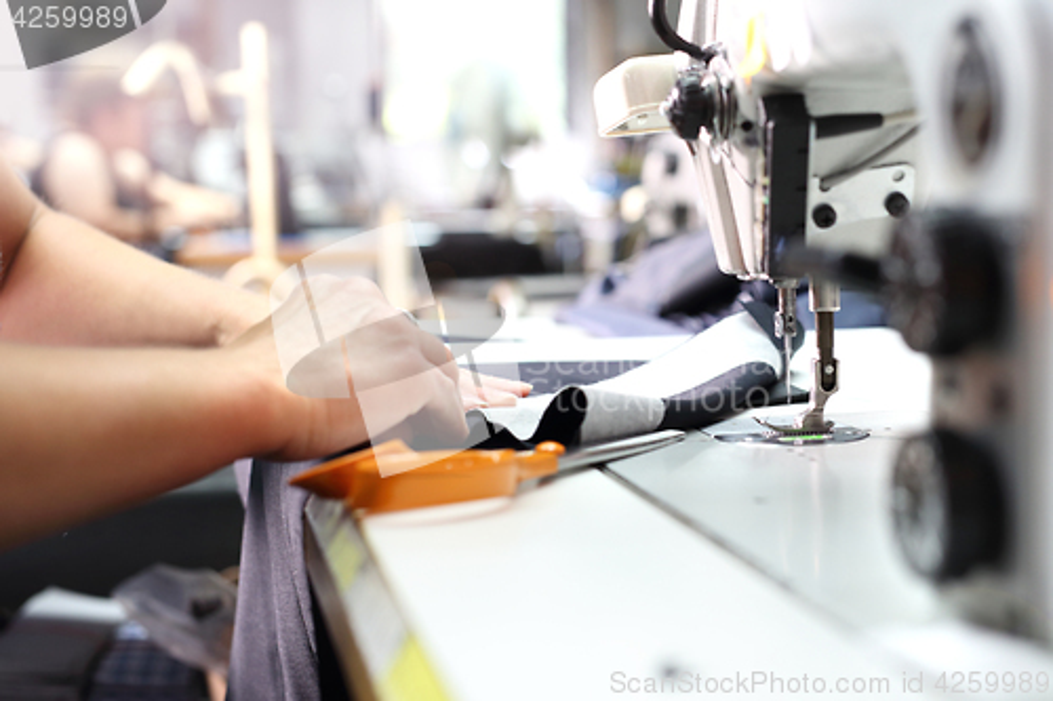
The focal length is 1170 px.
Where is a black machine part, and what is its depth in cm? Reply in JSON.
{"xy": [948, 506], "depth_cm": 43.1}
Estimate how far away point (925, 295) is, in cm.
43.1
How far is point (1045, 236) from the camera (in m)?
0.426
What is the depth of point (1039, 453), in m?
0.426
